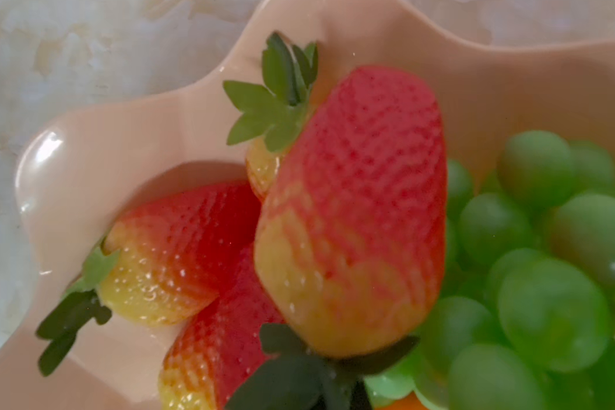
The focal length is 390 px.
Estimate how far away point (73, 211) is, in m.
0.133
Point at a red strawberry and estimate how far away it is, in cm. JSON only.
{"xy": [348, 249], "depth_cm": 7.1}
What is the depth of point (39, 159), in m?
0.123
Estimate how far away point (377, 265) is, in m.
0.071
